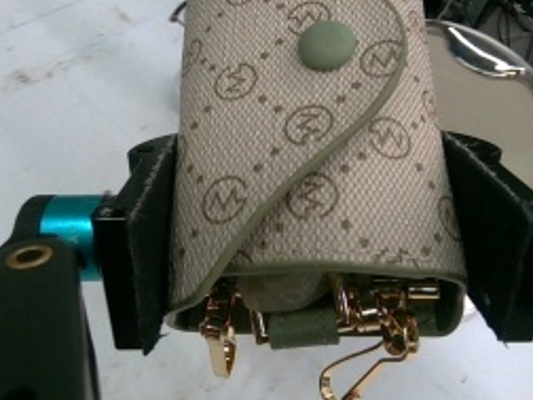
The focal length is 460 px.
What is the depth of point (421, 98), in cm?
9.6
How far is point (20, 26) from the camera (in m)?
0.35
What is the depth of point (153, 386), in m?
0.22
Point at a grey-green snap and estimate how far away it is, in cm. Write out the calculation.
Location: (326, 45)
Endpoints: (297, 45), (356, 45)
Apparent size = 356 - 297 = 59 px
Real size ~ 1.2 cm
Depth = focal length * real size / apparent size = 460 * 1.2 / 59 = 9.4 cm
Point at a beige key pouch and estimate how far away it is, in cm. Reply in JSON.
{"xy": [311, 130], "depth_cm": 8.9}
